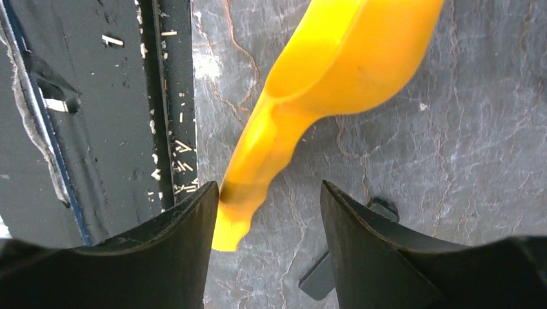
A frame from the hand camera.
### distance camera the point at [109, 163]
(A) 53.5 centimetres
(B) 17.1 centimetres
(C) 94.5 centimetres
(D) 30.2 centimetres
B

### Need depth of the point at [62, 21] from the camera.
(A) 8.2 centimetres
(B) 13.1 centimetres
B

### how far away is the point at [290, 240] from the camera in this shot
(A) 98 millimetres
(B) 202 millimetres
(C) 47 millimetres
B

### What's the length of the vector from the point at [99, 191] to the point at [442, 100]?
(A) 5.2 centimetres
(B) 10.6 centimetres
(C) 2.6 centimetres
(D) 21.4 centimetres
D

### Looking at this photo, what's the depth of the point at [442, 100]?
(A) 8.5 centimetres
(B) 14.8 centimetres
B

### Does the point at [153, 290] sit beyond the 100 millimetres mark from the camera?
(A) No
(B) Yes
A

